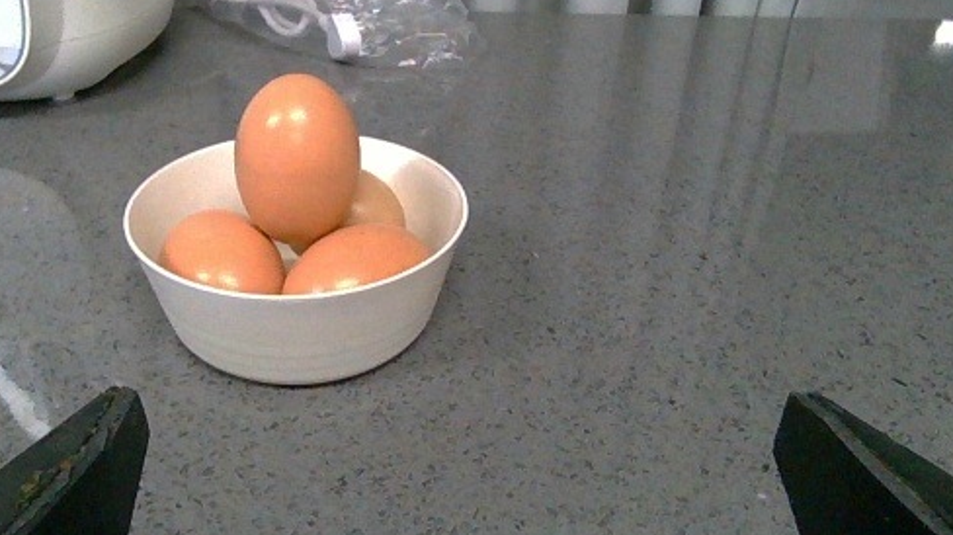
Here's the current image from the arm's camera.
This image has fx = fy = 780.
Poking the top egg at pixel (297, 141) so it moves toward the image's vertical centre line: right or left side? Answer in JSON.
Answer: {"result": "left"}
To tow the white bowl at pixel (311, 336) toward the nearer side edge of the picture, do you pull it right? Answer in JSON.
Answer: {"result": "no"}
